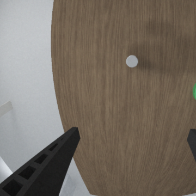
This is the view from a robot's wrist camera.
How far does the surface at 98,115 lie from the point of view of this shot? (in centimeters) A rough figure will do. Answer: 45 cm
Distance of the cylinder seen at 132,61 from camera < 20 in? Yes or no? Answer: yes
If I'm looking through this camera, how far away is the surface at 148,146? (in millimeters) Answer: 448 mm
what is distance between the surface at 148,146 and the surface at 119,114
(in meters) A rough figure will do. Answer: 0.20 m
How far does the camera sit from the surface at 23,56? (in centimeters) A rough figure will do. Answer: 123 cm
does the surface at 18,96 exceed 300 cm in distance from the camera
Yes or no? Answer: no
